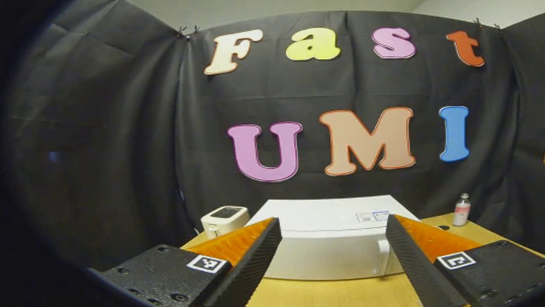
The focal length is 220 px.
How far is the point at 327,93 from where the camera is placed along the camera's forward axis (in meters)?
0.740

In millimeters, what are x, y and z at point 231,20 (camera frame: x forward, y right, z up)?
(1580, -460, 1304)

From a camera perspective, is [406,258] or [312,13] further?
[312,13]

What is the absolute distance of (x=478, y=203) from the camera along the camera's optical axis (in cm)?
55.2

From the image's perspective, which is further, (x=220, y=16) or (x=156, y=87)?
(x=220, y=16)

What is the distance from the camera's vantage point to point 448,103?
59.6 cm

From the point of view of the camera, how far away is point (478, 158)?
0.544 metres

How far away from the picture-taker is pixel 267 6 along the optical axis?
4.872 feet

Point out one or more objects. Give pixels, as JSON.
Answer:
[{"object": "wooden table", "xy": [335, 305]}, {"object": "shut microwave", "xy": [328, 241]}]

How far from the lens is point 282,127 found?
0.789m

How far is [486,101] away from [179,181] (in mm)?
1372

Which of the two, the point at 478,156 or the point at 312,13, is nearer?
the point at 478,156

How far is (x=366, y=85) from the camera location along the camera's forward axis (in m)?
0.697

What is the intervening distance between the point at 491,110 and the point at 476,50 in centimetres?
33.5

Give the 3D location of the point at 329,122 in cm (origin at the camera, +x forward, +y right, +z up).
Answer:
(74.1, 20.0, 12.6)

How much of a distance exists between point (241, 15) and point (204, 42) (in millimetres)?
1038

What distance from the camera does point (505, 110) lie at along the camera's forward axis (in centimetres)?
46.0
